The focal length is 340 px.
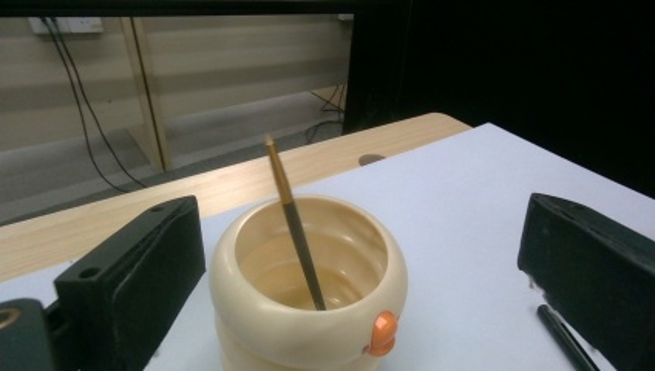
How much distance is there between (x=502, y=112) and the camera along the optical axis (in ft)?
3.704

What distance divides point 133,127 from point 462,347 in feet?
4.596

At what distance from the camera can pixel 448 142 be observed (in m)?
0.497

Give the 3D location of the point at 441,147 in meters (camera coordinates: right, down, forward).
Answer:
(0.166, -0.054, 0.482)

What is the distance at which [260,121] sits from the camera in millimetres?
1776

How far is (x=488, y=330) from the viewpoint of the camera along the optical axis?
252 millimetres

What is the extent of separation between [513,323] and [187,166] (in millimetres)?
1491

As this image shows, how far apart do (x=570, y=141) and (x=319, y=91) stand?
136.6cm

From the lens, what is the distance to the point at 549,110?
1.008 meters

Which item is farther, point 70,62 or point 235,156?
point 235,156

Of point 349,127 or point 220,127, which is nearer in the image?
point 349,127

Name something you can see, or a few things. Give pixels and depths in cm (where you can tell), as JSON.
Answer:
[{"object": "pot", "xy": [308, 330], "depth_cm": 13.6}, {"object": "stick", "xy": [298, 228]}]

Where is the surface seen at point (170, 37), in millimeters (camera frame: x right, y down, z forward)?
(-560, -529, 1193)

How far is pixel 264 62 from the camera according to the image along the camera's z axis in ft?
4.873

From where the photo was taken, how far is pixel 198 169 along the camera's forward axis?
149.3 cm

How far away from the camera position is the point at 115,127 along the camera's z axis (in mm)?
1203

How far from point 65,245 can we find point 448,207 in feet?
1.234

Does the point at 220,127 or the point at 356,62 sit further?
the point at 220,127
